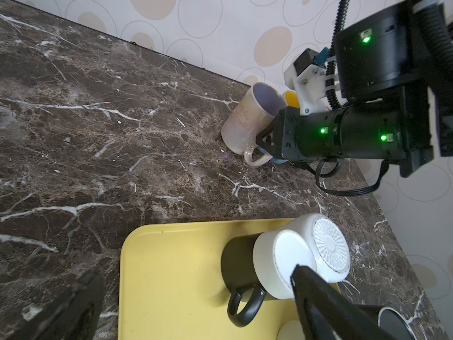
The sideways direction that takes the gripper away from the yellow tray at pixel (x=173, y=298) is right.
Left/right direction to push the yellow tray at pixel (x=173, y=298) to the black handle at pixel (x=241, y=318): right.
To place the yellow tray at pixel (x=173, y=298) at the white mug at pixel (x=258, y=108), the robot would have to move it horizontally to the right in the image.
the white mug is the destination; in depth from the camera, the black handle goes farther
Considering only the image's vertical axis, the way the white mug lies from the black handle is up.
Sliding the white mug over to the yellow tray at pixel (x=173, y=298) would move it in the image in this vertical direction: down.
